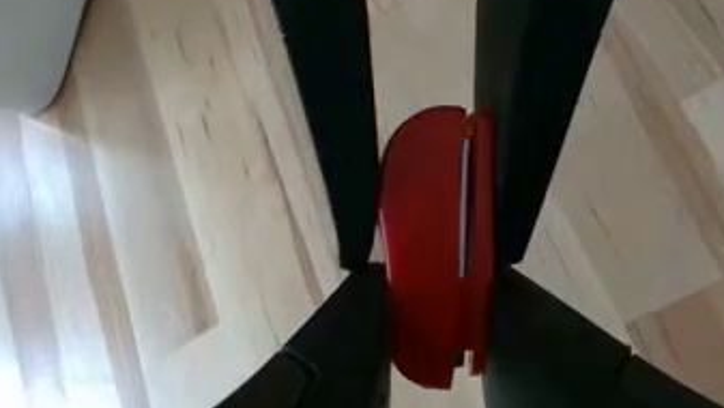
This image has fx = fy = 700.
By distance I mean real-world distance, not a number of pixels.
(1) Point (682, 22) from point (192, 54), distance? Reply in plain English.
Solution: Straight-line distance, point (682, 22) to point (192, 54): 19.8 cm.
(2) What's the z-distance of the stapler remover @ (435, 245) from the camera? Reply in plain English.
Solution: From where the picture was taken, the stapler remover @ (435, 245) is about 9.5 cm away.
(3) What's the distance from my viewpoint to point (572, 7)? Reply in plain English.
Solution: The camera is separated from point (572, 7) by 8.7 cm.
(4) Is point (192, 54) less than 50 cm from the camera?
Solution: Yep
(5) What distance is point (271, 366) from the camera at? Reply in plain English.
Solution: Point (271, 366) sits 7.2 cm from the camera.
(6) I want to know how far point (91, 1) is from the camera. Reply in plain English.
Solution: The camera is separated from point (91, 1) by 34.9 cm.
